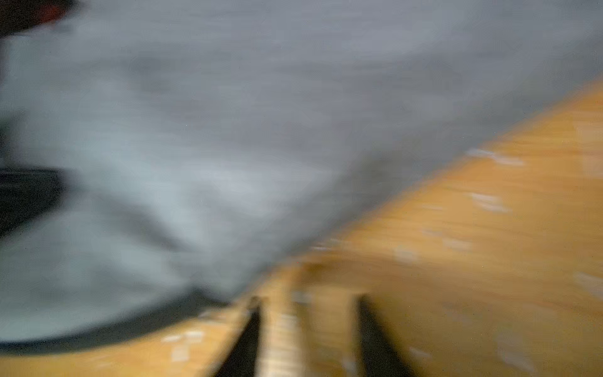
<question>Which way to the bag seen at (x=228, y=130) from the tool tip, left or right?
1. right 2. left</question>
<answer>2</answer>
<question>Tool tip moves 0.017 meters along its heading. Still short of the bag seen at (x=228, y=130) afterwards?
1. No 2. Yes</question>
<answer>2</answer>
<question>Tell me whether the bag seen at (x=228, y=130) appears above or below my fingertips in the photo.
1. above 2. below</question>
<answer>1</answer>
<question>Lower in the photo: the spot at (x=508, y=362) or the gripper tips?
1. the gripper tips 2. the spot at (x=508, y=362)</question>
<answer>2</answer>
